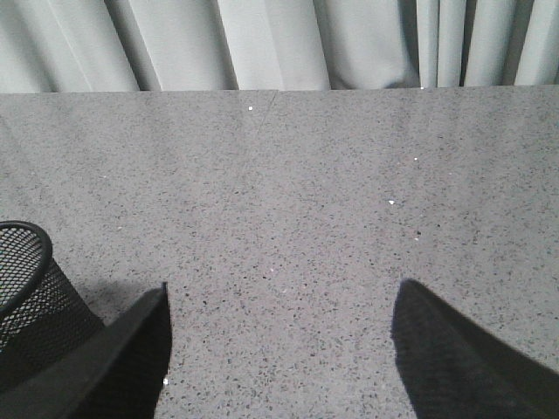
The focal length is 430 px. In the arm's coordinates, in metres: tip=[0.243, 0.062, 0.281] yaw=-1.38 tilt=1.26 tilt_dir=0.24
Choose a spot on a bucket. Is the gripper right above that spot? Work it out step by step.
Bucket: pixel (31, 298)
Going straight down, the gripper lands: below the picture
Gap right in the picture ≈ -0.158 m
Gap up in the picture ≈ 0.091 m
Picture right, in the arm's axes = (cos(yaw), sin(yaw)) = (cos(-1.38), sin(-1.38)) = (0.190, -0.982)
Picture up, in the arm's axes = (-sin(yaw), cos(yaw)) = (0.982, 0.190)
Move = gap right × picture right + gap up × picture up = -0.158 × (0.190, -0.982) + 0.091 × (0.982, 0.190) = (0.059, 0.172) m
Target = tip + move = (0.243, 0.062) + (0.059, 0.172) = (0.302, 0.234) m
Length of the move = √(0.059² + 0.172²) = 0.182 m
Lined up (within 0.02 m)? 0.182 ≥ 0.02, so no
